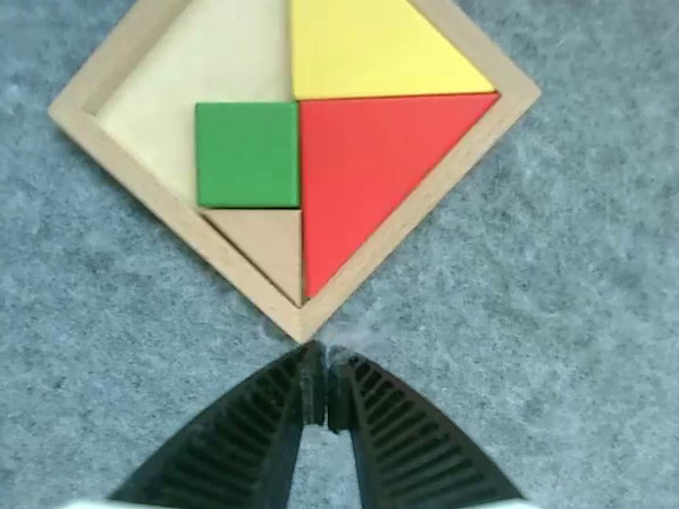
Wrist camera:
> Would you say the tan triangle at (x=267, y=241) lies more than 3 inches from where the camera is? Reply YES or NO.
YES.
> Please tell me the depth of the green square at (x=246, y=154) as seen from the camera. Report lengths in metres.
0.179 metres.
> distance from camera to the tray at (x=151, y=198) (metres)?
0.184 metres.
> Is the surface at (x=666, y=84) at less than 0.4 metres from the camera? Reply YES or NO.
YES.
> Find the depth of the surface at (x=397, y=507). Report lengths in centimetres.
7.9 centimetres.
